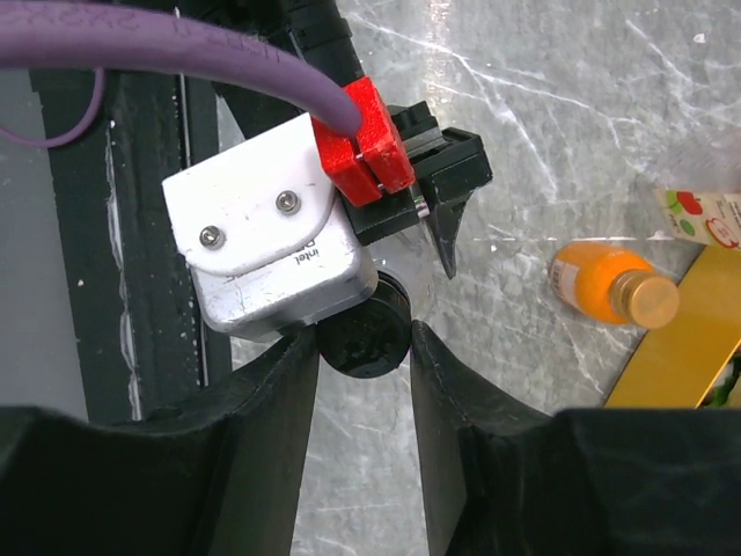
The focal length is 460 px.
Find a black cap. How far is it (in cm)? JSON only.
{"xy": [364, 341], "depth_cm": 14.1}
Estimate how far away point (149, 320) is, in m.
0.44
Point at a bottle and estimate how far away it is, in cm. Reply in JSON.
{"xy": [608, 283], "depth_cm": 35.0}
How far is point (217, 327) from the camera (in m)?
0.11
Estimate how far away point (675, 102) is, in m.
0.41
